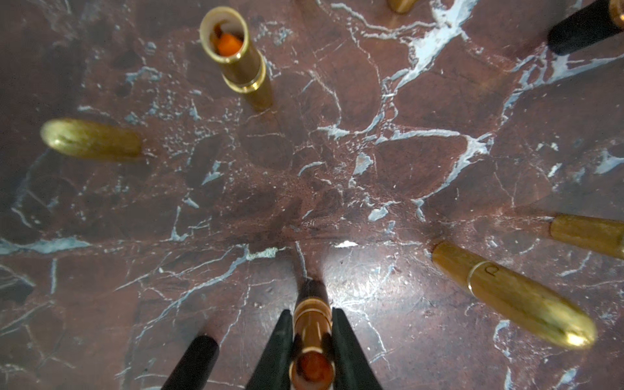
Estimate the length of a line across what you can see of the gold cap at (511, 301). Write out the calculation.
Physical span ≈ 1.8 cm
Edge pixels: (503, 315), (525, 277)
Span in pixels = √((525 - 503)² + (315 - 277)²) = 44 px
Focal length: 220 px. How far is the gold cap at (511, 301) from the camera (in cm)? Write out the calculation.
Distance = focal length × physical span / span in pixels = 220 × 1.8 / 44 = 9.0 cm
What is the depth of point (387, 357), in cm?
15.0
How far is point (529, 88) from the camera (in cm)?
13.7
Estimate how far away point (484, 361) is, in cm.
15.3
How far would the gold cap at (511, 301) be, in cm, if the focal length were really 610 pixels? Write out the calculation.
Distance = focal length × physical span / span in pixels = 610 × 1.8 / 44 = 25.0 cm
